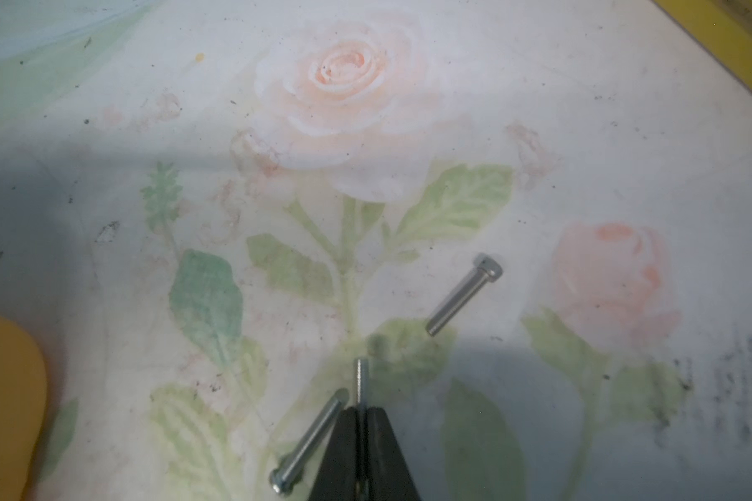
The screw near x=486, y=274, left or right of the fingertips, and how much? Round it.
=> right 2 in
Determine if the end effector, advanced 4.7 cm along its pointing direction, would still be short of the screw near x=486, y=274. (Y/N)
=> N
